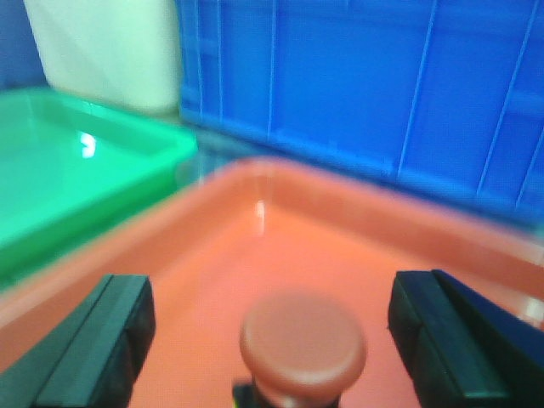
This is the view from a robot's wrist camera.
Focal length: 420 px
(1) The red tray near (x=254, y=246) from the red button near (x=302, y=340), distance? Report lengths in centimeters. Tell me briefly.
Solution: Just about 16.9 cm.
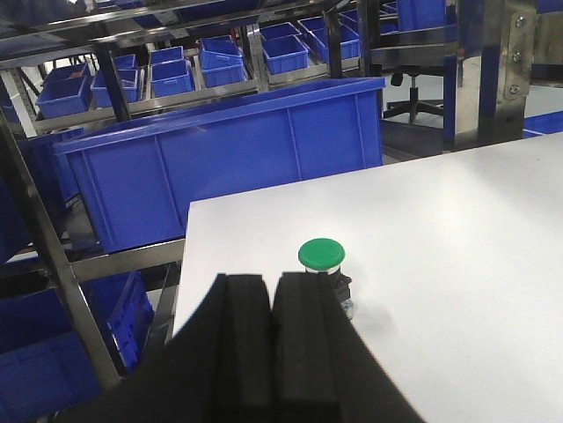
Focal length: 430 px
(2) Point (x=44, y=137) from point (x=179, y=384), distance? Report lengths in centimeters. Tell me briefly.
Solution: Just about 90.4 cm.
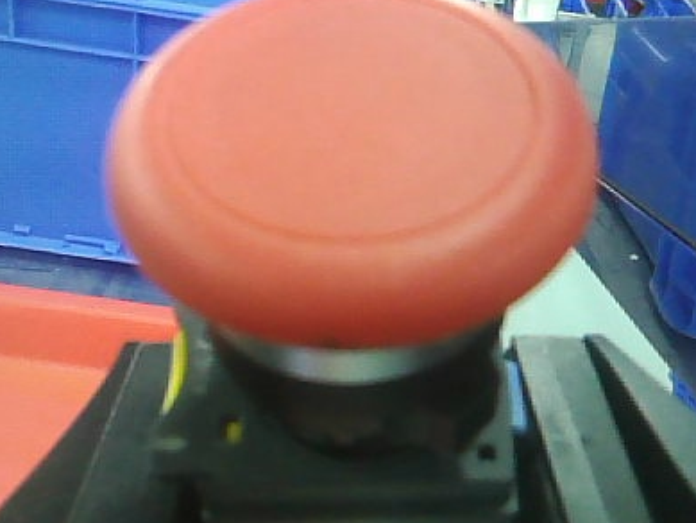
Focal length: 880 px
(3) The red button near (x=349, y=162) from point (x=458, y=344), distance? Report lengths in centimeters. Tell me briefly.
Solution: Just about 2.0 cm.
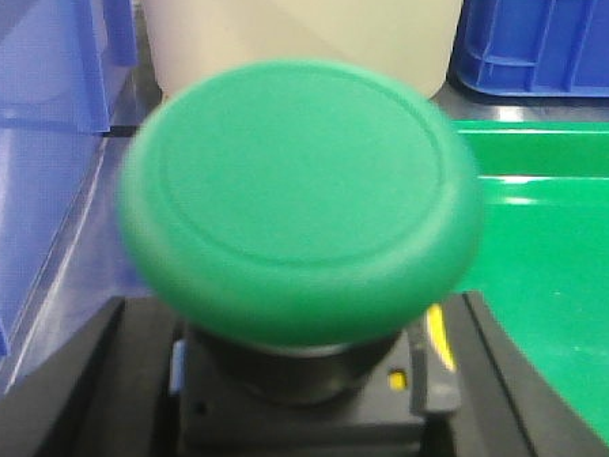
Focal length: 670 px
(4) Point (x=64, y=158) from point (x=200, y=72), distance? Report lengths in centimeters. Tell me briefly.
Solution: Just about 12.3 cm.
